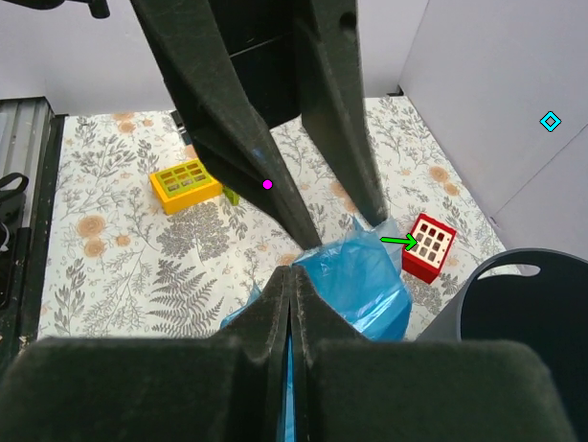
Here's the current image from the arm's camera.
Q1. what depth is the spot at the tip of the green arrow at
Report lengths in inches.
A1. About 23 in.

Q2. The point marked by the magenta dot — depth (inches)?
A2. About 6 in.

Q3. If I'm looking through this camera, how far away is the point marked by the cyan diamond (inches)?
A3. About 21 in.

